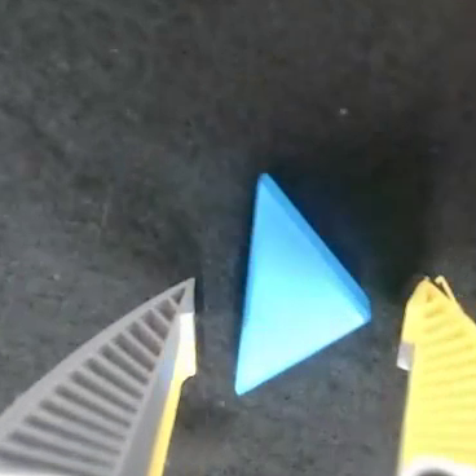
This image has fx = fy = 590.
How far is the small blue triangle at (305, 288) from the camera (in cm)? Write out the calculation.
Real size ≈ 2.4 cm
Opposite edges: (245, 283), (366, 295)
Size in pixels = sqrt((366 - 245)^2 + (295 - 283)^2) = 122 px
Depth = focal length * real size / size in pixels = 590 * 2.4 / 122 = 11.6 cm
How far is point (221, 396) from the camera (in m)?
0.13
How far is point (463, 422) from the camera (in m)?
0.09
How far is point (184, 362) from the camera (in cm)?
11.0
